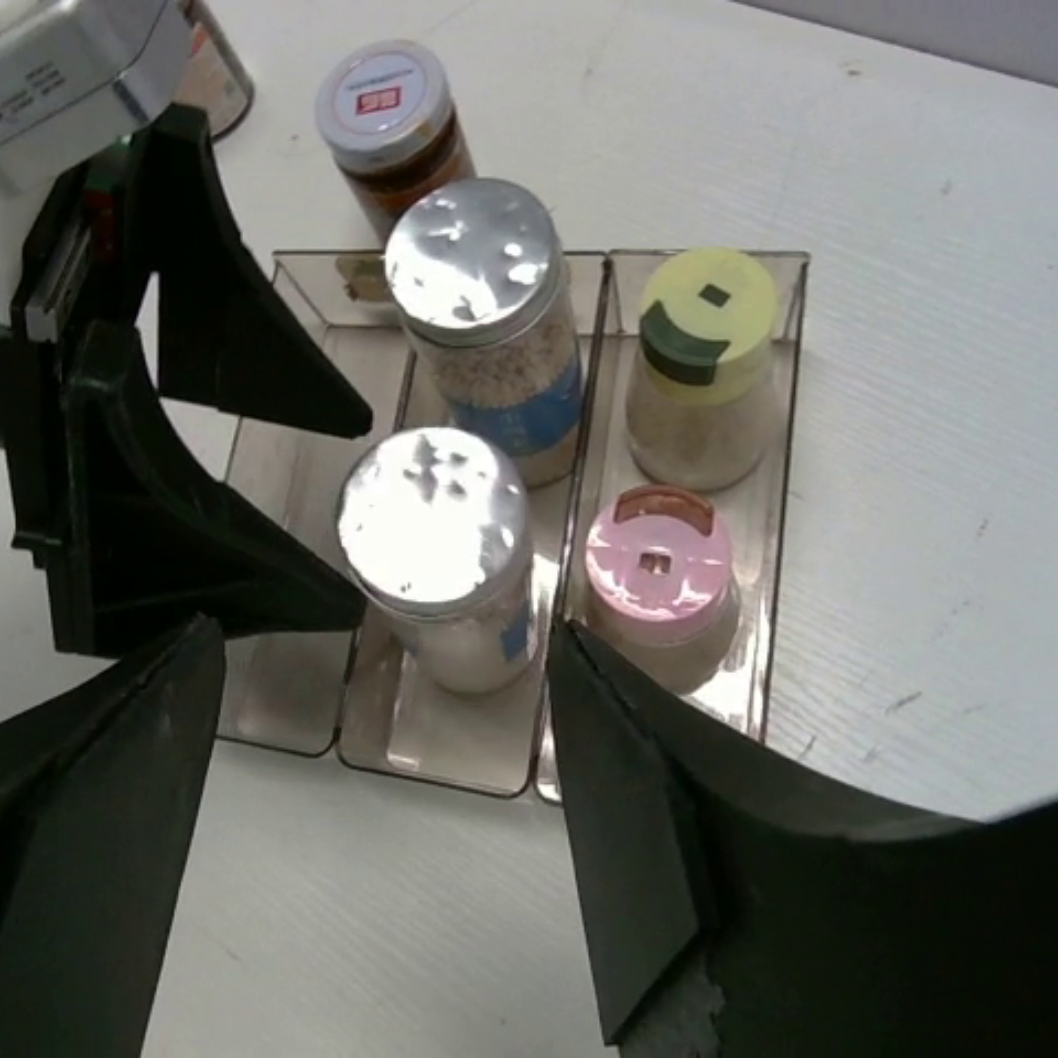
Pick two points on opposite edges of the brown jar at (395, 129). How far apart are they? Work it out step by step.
Real size ≈ 5.7 cm
Edges: (339, 163), (451, 97)
Apparent size = √((451 - 339)² + (163 - 97)²) = 130 px
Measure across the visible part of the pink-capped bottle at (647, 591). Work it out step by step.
Real size ≈ 4.5 cm
Edges: (589, 596), (734, 584)
Apparent size = √((734 - 589)² + (596 - 584)²) = 145 px
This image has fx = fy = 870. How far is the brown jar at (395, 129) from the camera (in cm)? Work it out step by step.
Distance = focal length · real size / apparent size = 870 · 5.7 / 130 = 38.1 cm
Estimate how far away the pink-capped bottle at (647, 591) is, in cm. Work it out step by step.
Distance = focal length · real size / apparent size = 870 · 4.5 / 145 = 27.0 cm
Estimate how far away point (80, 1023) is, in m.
0.089
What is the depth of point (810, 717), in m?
0.353
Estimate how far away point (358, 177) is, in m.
0.400
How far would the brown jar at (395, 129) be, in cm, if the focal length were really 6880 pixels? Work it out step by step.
Distance = focal length · real size / apparent size = 6880 · 5.7 / 130 = 301.7 cm
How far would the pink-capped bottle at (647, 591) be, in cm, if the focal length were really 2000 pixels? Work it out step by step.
Distance = focal length · real size / apparent size = 2000 · 4.5 / 145 = 62.1 cm
